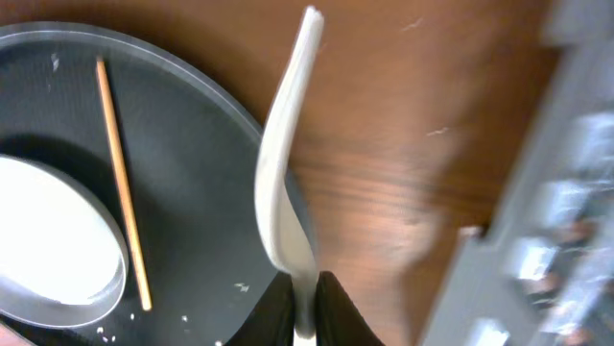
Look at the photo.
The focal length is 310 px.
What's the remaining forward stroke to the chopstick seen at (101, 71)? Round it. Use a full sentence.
Measured along the approach axis, the fingertips are short of the chopstick seen at (101, 71) by 17 centimetres.
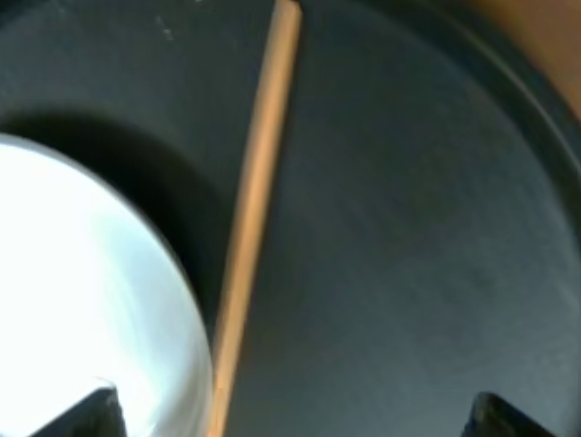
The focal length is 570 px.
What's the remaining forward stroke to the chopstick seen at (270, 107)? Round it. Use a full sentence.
Measured along the approach axis, the fingertips are short of the chopstick seen at (270, 107) by 15 centimetres.
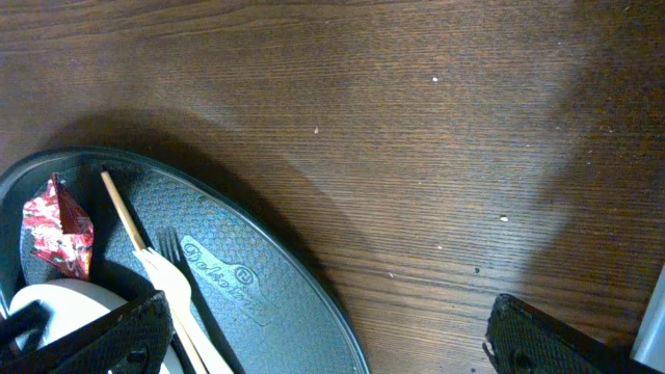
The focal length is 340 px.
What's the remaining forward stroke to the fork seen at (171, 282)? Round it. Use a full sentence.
Measured along the approach axis, the fingertips are short of the fork seen at (171, 282) by 13 centimetres.
